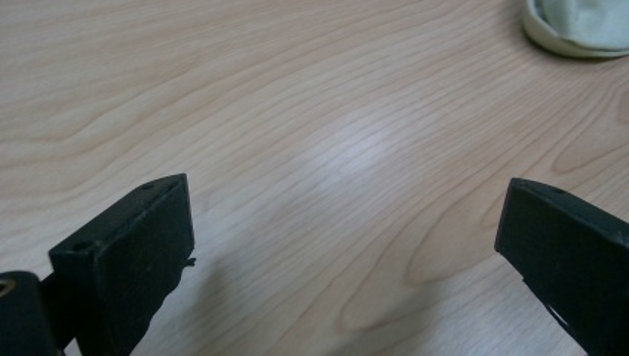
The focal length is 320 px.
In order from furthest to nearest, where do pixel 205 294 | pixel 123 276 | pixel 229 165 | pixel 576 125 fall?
pixel 576 125, pixel 229 165, pixel 205 294, pixel 123 276

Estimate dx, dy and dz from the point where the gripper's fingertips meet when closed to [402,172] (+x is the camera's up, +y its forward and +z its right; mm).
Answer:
(9, 20, 26)

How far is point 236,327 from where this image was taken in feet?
0.314

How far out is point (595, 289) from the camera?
0.205 feet

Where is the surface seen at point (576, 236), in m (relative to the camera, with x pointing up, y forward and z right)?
(-0.012, 0.066, 0.055)

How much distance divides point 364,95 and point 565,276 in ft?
0.359

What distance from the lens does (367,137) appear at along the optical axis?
5.53 inches

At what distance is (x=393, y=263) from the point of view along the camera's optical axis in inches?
4.38

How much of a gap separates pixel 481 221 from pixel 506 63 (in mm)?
108

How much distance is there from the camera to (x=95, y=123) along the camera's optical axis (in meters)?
0.131

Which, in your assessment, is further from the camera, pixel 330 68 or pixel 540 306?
pixel 330 68

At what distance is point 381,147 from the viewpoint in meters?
0.138

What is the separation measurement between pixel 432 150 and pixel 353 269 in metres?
0.065

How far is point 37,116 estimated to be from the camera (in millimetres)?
131

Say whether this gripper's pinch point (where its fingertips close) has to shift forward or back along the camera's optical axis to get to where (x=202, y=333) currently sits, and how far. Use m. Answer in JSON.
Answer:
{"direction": "back", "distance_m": 0.018}

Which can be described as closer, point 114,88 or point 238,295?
point 238,295

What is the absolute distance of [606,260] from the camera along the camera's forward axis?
0.061m

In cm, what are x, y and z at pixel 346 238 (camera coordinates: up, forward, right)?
(-2.2, 11.4, 1.2)

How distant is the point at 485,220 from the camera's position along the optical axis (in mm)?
124

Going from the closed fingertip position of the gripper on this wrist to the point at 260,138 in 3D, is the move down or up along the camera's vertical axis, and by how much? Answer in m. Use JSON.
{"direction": "up", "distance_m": 0.023}

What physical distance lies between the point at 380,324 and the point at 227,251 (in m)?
0.055

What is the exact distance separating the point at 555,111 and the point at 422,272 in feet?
0.391

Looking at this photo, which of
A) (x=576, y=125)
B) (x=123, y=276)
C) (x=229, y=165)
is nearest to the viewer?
(x=123, y=276)

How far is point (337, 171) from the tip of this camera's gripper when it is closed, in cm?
1.9

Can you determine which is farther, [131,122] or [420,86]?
[420,86]

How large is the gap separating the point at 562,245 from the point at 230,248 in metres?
0.092

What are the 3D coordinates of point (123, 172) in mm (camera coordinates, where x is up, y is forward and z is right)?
(2, 120, -71)
